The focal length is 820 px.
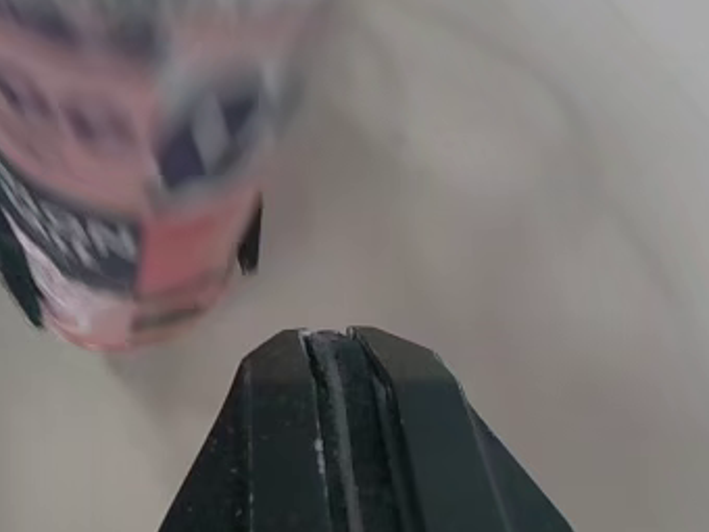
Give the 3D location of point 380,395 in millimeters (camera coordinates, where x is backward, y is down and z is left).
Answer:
(-77, 12, -2)

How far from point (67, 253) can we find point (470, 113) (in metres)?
0.19

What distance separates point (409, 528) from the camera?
63 mm

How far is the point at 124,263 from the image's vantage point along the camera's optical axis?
148 millimetres

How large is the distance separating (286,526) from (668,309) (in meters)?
0.23

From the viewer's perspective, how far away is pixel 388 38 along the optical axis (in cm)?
31.5

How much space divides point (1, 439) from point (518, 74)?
8.69 inches

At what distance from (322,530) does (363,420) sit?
0.045 ft

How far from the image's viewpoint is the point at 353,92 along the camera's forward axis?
299 mm

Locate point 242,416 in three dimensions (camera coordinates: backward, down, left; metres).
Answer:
(-0.072, 0.013, 0.010)

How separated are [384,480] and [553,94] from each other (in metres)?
0.27

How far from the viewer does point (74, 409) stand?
0.22m

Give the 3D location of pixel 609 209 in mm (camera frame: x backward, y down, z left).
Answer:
(-286, -19, -85)

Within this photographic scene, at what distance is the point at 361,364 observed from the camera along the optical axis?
8.1 cm

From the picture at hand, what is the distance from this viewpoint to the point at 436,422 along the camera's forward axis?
0.236 ft

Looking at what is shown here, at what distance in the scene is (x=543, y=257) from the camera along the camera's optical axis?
27.2 centimetres

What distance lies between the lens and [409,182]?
28.1 centimetres
